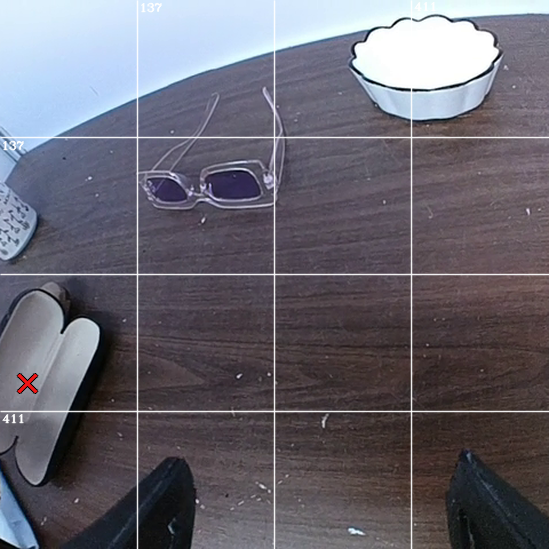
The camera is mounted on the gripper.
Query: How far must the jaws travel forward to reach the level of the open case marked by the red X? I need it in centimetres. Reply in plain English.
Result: To be level with the open case marked by the red X, the gripper must still advance 14.4 cm.
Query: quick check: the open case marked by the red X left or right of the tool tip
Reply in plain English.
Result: With respect to the fingers, the open case marked by the red X is located on the left.
